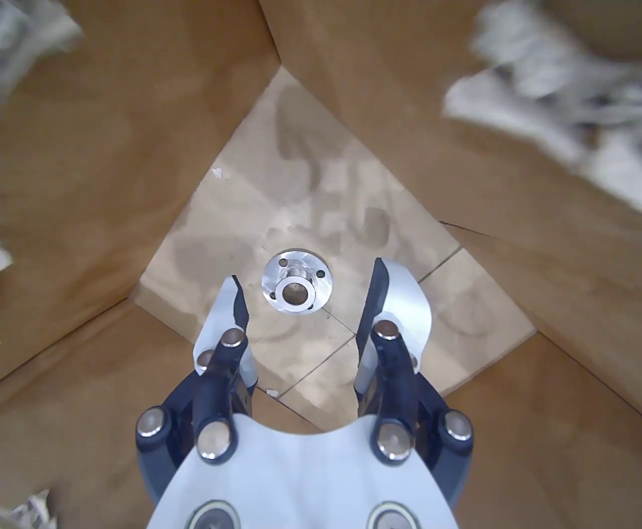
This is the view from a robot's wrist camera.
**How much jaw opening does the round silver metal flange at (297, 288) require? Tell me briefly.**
The physical width of the round silver metal flange at (297, 288) comes out to 5.6 cm.

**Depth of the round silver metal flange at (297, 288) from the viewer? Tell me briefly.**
The round silver metal flange at (297, 288) sits 18.9 cm from the camera.

